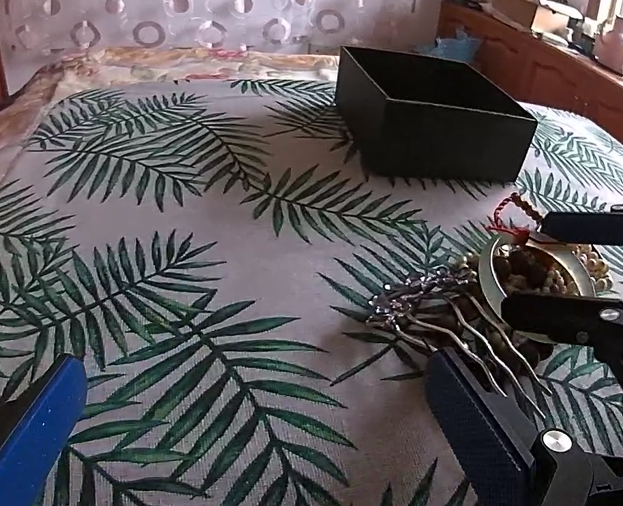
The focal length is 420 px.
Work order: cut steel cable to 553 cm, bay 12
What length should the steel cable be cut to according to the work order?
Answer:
The steel cable should be cut to 553 cm.
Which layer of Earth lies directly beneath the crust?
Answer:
The mantle
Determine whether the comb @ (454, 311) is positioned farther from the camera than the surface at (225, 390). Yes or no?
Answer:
Yes.
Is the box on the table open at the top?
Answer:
Yes, it is open.
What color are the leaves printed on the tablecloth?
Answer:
The printed leaves are green.
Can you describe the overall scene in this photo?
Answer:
A table is covered with a pale cloth that has a leaf pattern, and an open dark box sits toward the back. A small pile of jewelry and hair accessories lies on the right, with gripper jaws reaching in from the edges. Reddish-brown wooden furniture and a pale patterned backdrop are visible behind the table.
